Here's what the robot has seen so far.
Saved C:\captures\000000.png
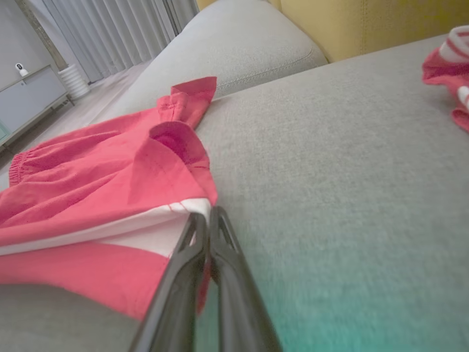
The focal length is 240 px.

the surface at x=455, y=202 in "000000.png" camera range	13 cm.
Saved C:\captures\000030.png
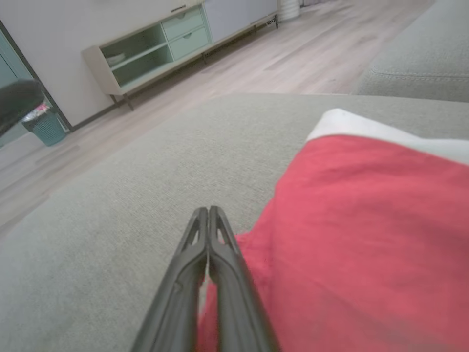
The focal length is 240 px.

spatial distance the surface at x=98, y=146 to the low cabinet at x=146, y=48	102 cm.
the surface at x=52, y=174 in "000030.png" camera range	141 cm.
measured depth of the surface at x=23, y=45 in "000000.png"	256 cm.
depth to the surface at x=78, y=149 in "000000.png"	27 cm.
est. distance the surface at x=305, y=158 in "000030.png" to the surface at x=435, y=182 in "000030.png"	5 cm.
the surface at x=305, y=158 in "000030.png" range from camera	12 cm.
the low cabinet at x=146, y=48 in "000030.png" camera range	205 cm.
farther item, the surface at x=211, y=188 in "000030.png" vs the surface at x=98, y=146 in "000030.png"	The surface at x=98, y=146 in "000030.png".
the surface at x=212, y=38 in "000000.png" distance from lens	81 cm.
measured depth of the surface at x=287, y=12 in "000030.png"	298 cm.
